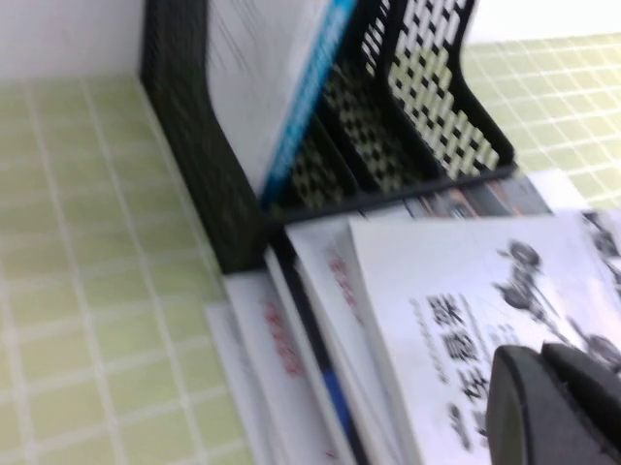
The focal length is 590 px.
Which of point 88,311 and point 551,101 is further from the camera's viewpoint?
point 551,101

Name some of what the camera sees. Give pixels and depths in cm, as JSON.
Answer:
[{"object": "white car suspension book", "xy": [466, 281], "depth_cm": 41.1}, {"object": "blue-spined book", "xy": [310, 97], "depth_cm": 35.2}]

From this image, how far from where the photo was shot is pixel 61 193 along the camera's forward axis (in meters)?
0.494

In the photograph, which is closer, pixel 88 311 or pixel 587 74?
pixel 88 311

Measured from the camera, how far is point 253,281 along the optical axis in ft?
1.515

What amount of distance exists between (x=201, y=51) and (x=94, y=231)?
16.7 centimetres

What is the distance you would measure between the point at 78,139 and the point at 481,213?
35.9 centimetres

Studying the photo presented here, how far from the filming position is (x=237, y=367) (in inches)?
17.42

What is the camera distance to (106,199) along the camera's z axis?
0.503 meters

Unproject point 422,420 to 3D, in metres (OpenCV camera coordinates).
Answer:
(0.063, 0.105, 0.342)

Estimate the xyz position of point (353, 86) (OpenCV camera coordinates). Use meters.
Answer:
(0.044, -0.164, 0.636)

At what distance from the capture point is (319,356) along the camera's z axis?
392 mm

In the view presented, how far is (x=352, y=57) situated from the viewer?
661 mm

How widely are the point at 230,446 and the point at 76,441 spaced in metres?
0.100

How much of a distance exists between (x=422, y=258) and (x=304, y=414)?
5.38 inches

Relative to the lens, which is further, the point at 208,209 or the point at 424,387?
the point at 208,209

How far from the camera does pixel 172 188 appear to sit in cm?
53.2

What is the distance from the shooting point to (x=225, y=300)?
18.63 inches
